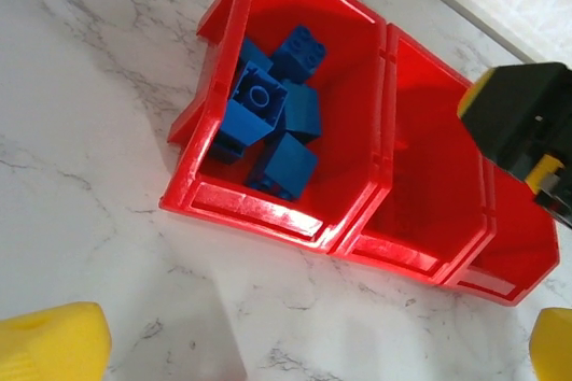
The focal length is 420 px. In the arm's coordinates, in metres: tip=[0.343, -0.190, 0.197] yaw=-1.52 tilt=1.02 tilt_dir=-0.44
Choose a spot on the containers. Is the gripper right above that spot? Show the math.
Containers: at (247, 217)
Spot straight below the gripper: (116, 332)
Gap right in the image: about 0.058 m
Gap up in the image: about 0.070 m
Image right, in the arm's axes = (cos(yaw), sin(yaw)) = (cos(-1.52), sin(-1.52)) = (0.051, -0.999)
Image up, in the arm's axes = (-sin(yaw), cos(yaw)) = (0.999, 0.051)
Move = gap right * image right + gap up * image up = 0.058 * (0.051, -0.999) + 0.070 * (0.999, 0.051) = (0.073, -0.054) m
Goal = tip + move = (0.343, -0.190) + (0.073, -0.054) = (0.416, -0.244) m
Length of the move = sqrt(0.073^2 + (-0.054)^2) = 0.091 m
Lined up (within 0.02 m)? 0.091 >= 0.02, so no
